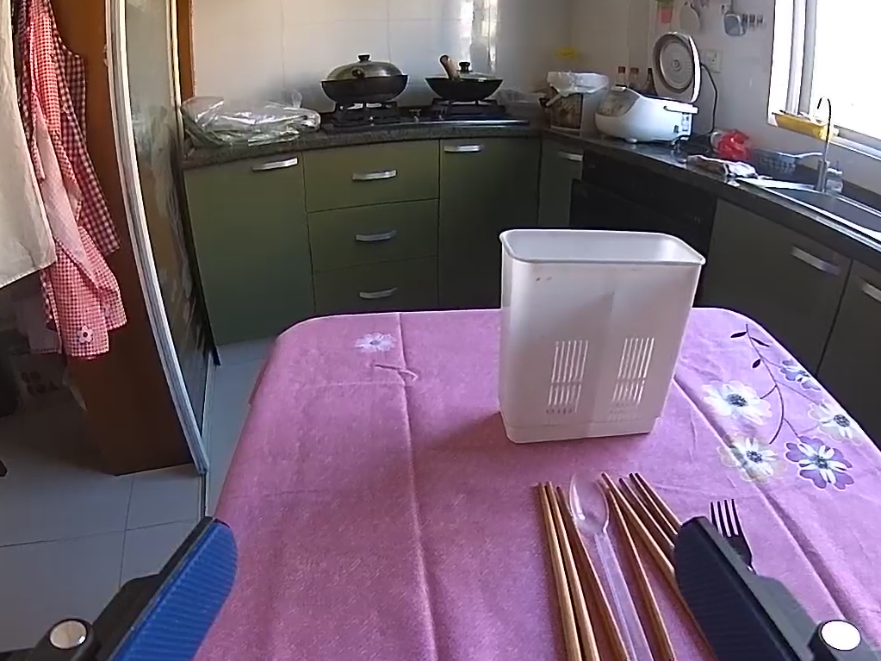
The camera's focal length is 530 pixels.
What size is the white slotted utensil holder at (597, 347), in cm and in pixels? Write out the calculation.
True span ≈ 16.5 cm
Edge pixels: (599, 438), (602, 231)
Span in pixels = √((602 − 599)² + (438 − 231)²) = 207 px
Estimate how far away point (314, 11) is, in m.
1.75
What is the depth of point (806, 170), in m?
1.21
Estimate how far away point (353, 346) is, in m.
0.55
